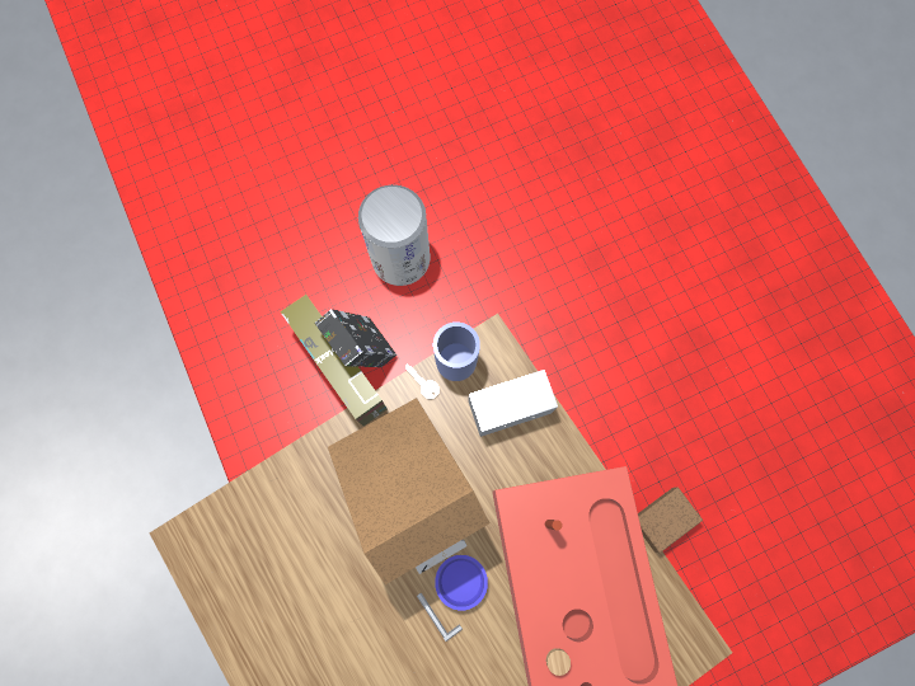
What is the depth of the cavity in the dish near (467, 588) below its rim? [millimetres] 13 millimeters
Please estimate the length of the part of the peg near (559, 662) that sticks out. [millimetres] 9 millimeters
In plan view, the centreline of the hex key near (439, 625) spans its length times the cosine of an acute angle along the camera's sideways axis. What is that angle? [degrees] 55 deg
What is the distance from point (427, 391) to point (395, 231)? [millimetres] 180 millimeters
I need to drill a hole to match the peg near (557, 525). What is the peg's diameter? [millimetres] 9 millimeters
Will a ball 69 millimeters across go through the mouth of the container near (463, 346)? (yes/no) no
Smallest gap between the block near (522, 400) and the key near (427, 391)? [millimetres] 32 millimeters
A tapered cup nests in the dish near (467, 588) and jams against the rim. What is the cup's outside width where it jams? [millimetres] 46 millimeters
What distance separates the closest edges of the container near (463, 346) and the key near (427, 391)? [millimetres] 11 millimeters
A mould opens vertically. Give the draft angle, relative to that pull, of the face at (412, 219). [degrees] 90 deg
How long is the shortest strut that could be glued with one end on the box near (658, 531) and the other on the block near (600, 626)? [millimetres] 5 millimeters
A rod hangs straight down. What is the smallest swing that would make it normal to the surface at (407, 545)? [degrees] 44 deg
